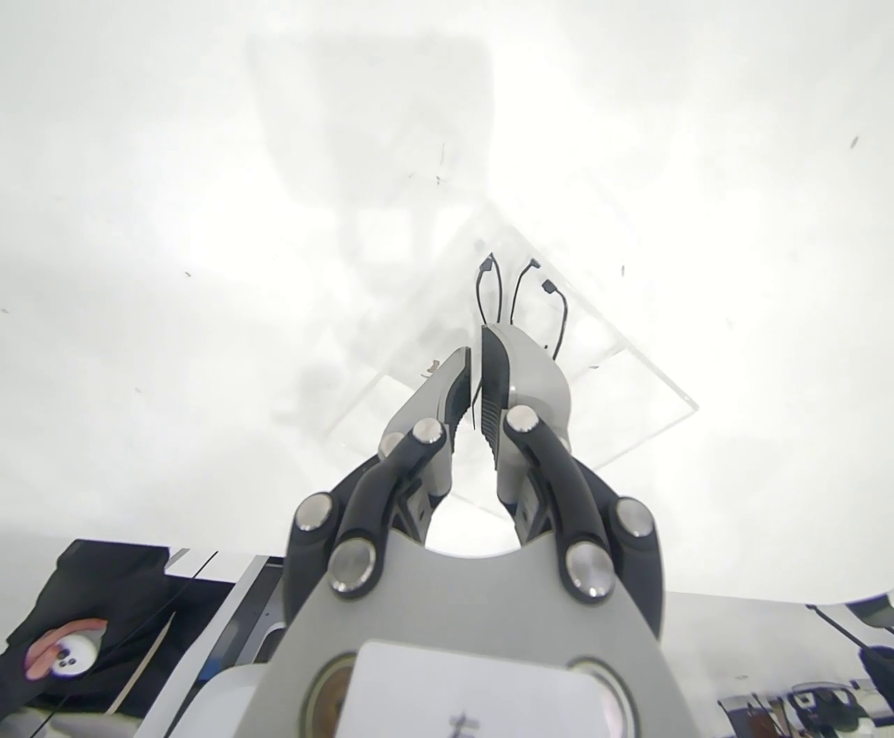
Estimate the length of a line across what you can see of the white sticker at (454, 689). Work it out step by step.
Actual span ≈ 3.4 cm
Edges: (348, 689), (599, 689)
Apparent span = 599 - 348 = 251 px
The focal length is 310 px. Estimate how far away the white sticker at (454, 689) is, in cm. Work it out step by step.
Depth = focal length × actual span / apparent span = 310 × 3.4 / 251 = 4.2 cm
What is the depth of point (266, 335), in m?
0.13
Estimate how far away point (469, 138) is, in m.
0.10
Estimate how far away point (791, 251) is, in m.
0.12
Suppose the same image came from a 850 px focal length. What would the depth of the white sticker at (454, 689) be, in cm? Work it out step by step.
Depth = focal length × actual span / apparent span = 850 × 3.4 / 251 = 11.5 cm
